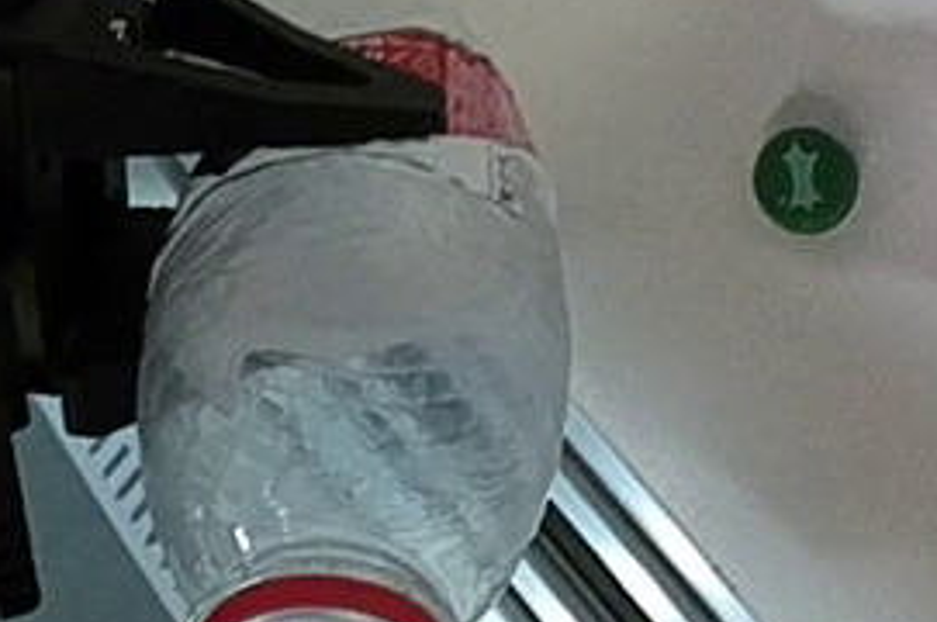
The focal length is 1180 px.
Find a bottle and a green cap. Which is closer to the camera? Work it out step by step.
Bottle: pixel (361, 336), depth ≈ 17.0 cm
Green cap: pixel (807, 167), depth ≈ 30.9 cm
Depths: 17.0 < 30.9
Closer to the camera: bottle
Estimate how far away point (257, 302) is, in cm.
17.6
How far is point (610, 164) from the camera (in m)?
0.355
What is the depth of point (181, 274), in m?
0.190
